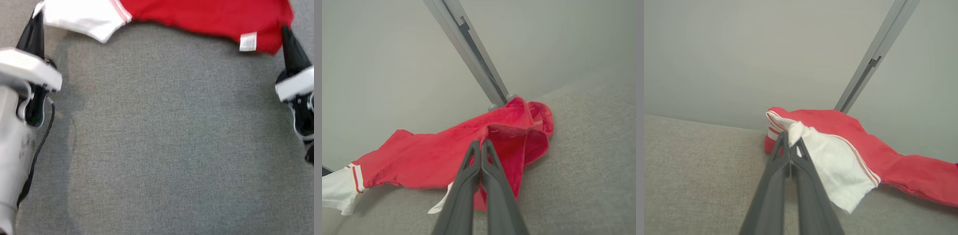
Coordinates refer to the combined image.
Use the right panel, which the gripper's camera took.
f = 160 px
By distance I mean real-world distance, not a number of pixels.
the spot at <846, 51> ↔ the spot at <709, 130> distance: 33.7 centimeters
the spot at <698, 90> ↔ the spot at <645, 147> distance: 25.9 centimeters
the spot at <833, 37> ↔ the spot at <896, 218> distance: 34.7 centimeters
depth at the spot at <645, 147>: 15.8 centimeters
